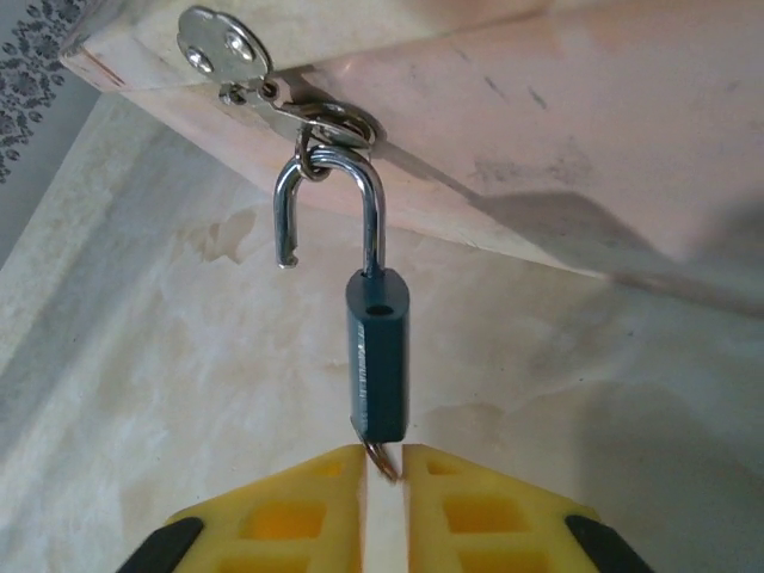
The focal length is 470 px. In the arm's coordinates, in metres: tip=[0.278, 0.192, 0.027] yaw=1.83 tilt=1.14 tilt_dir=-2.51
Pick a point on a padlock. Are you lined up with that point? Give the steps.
Padlock: pixel (377, 291)
Spot straight below the gripper: (385, 468)
Offset right in the picture ≈ 0.016 m
Offset up in the picture ≈ 0.025 m
Picture right, in the arm's axes = (cos(yaw), sin(yaw)) = (cos(1.83), sin(1.83)) = (-0.256, 0.967)
Picture up, in the arm's axes = (-sin(yaw), cos(yaw)) = (-0.967, -0.256)
Move = offset right · picture right + offset up · picture up = 0.016 · (-0.256, 0.967) + 0.025 · (-0.967, -0.256) = (-0.028, 0.009) m
New position = tip + move = (0.278, 0.192) + (-0.028, 0.009) = (0.250, 0.201) m
Length of the move = √((-0.028)² + 0.009²) = 0.029 m
Lined up (within 0.02 m)? 0.029 ≥ 0.02, so no
